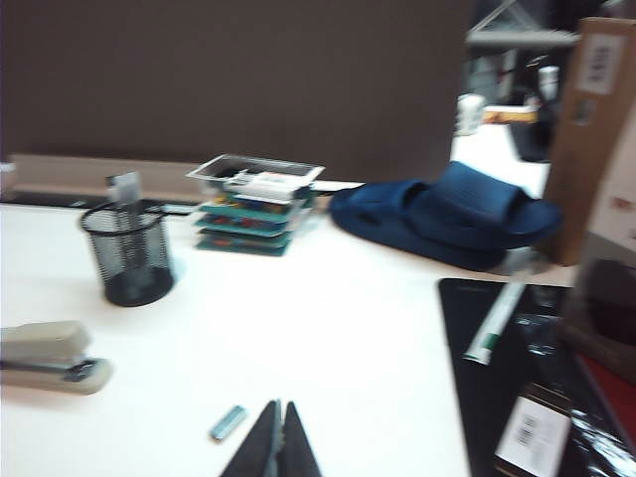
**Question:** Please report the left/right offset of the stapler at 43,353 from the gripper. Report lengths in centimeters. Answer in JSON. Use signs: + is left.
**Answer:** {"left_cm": 24}

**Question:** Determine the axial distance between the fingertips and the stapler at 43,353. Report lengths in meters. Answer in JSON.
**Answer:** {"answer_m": 0.22}

